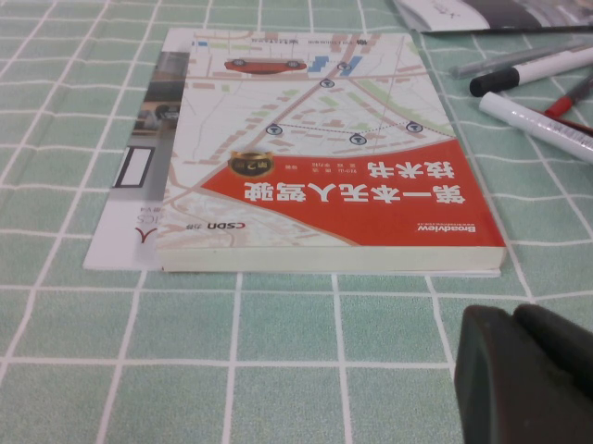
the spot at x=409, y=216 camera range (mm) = 305
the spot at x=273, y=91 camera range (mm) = 413
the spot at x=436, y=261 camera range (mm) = 294
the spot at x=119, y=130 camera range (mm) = 400
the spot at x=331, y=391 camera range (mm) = 247
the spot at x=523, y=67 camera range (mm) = 433
